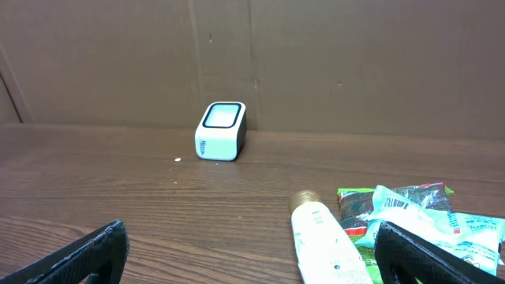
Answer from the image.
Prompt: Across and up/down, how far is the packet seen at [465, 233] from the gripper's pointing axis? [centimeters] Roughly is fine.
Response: right 19, then down 10

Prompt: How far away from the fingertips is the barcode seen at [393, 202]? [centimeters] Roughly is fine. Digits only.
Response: 24

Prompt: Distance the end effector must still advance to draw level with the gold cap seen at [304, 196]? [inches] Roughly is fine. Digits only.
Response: 8

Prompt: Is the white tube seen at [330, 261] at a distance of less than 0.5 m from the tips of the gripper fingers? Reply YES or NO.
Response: YES

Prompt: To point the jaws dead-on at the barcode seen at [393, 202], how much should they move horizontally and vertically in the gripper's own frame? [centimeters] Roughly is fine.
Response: right 16, then down 11

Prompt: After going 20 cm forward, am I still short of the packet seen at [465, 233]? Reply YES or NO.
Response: NO

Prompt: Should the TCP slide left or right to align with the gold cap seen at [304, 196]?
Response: right

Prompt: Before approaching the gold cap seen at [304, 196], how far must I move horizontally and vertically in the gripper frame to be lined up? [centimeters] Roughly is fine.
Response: right 7, then down 14

